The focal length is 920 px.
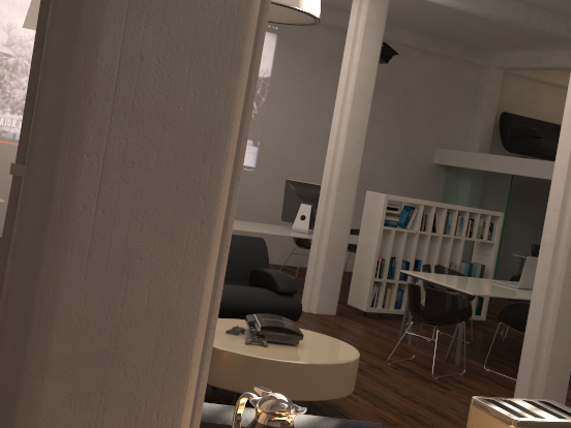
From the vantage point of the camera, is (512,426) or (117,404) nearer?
(117,404)

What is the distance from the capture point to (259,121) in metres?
18.4

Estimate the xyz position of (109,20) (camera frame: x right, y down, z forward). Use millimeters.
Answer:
(-380, -420, 2010)

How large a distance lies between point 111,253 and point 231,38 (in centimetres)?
56

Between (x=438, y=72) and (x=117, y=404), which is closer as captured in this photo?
(x=117, y=404)

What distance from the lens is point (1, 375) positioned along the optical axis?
2.23 metres

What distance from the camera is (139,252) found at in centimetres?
211

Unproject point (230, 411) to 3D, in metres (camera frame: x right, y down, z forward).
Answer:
(-0.23, 0.82, 3.86)

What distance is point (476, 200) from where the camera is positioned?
1957 cm

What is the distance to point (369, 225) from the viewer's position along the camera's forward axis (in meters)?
14.0

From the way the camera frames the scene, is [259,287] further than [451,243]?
No

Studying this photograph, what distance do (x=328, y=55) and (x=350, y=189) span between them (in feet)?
19.9

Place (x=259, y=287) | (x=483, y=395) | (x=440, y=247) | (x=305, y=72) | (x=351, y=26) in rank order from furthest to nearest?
(x=305, y=72) → (x=440, y=247) → (x=351, y=26) → (x=259, y=287) → (x=483, y=395)

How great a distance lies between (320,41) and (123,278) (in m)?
17.1

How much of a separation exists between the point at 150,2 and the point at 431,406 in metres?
7.64

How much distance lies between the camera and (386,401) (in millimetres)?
9026

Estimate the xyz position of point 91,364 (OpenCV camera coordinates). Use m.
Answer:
(-0.43, 0.34, 2.10)

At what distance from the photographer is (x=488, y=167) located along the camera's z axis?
18.7 metres

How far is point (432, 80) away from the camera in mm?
20129

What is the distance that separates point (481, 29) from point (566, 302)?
9595 millimetres

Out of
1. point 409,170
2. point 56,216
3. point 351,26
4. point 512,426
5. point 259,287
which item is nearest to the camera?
point 56,216

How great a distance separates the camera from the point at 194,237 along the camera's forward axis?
7.11ft

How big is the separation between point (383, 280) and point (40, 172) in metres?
12.0
